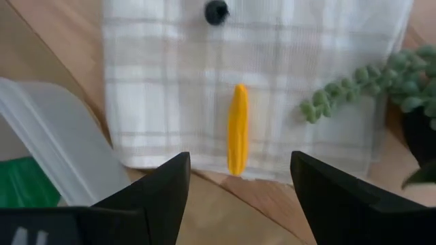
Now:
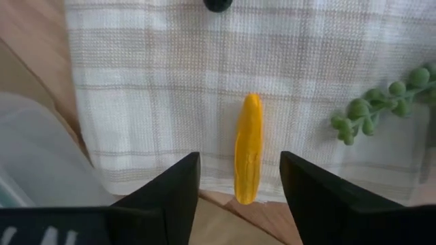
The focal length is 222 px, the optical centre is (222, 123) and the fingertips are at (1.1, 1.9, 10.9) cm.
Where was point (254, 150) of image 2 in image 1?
[243, 128]
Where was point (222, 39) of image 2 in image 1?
[219, 46]
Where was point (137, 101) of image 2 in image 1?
[153, 92]
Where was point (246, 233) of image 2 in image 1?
[238, 210]
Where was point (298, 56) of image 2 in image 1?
[273, 58]
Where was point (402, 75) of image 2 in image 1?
[350, 73]
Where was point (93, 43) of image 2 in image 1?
[122, 48]
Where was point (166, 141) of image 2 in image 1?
[174, 125]
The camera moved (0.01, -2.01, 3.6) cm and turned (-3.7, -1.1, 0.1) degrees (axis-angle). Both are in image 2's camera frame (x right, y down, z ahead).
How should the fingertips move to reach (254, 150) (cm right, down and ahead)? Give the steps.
In image 1: (243, 128)
Lens distortion: small
Corrected for the turn = (243, 128) rotated by (3.7, 1.1, -0.1) degrees = (247, 114)
Parallax in y = 114 - 150 = -36 px
Pixels from centre = 114 - 123 = -9 px
Depth = (focal length * move down - pixels from centre * move ahead) / parallax = (222 * (-2.01) - (-9) * 3.6) / (-36) = (-446.22 - (-32.4)) / (-36) = -413.82 / (-36) = 11.5 cm
Right of the camera = (x - centre x) * depth / focal length = (254 - 222) * 11.5 / 222 = 1.7 cm
Down from the camera = (y - centre y) * depth / focal length = (150 - 123) * 11.5 / 222 = 1.4 cm
Offset = (right, down, depth) - fingertips = (1.7, 1.4, 11.5) - (1.1, 1.9, 10.9) = (0.6, -0.5, 0.6) cm
Between the fingers? maybe
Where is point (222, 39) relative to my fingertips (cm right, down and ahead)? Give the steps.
In image 1: (219, 46)
Lens distortion: small
Corrected for the turn = (219, 46) rotated by (3.7, 1.1, -0.1) degrees = (223, 30)
Parallax in y = 30 - 39 = -9 px, too small to triangulate
Depth: about 10.8 cm
Right of the camera = (x - centre x) * depth / focal length = (222 - 222) * 10.8 / 222 = 0.0 cm
Down from the camera = (y - centre y) * depth / focal length = (39 - 123) * 10.8 / 222 = -4.1 cm
Offset = (right, down, depth) - fingertips = (0.0, -4.1, 10.8) - (1.1, 1.9, 10.9) = (-1.1, -6.0, -0.1) cm
Between the fingers? no
